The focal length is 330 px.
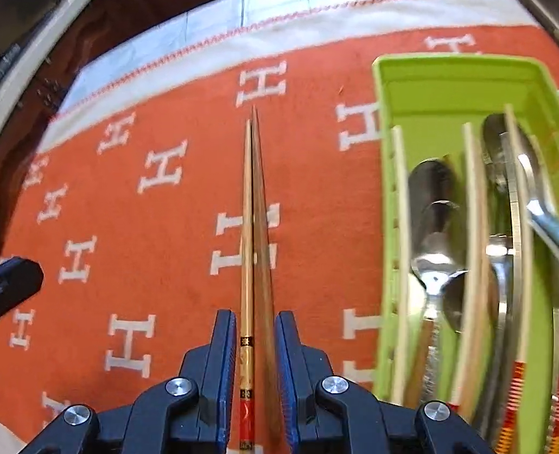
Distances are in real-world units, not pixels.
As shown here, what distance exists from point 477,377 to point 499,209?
0.092 meters

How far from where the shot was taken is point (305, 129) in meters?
0.244

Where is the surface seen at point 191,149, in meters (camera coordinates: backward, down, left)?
(-0.277, -0.068, 0.076)

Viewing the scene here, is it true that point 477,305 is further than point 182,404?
Yes

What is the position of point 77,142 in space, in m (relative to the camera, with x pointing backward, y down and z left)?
(-0.369, -0.114, 0.262)

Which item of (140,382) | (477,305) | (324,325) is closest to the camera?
(477,305)

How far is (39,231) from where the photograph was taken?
1.058ft

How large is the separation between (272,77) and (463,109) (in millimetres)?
167

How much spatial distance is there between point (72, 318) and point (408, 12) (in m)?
0.438

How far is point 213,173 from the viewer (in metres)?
0.256

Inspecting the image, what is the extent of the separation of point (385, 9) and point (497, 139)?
0.206m

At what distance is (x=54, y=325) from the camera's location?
0.834 feet

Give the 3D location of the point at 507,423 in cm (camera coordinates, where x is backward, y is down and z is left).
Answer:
(-11.4, 9.4, -11.6)

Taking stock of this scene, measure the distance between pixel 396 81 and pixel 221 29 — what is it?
271 mm

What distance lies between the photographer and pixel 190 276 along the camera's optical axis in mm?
225

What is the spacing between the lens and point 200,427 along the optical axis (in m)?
0.069

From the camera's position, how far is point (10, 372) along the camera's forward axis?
0.253 m

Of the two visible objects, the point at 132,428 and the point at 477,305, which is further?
the point at 477,305

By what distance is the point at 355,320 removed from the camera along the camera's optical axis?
0.177m

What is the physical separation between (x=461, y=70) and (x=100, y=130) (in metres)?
0.382

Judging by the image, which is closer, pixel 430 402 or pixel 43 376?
pixel 430 402

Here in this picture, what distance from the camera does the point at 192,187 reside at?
0.258m

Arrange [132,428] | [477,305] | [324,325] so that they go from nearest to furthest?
[132,428] → [477,305] → [324,325]
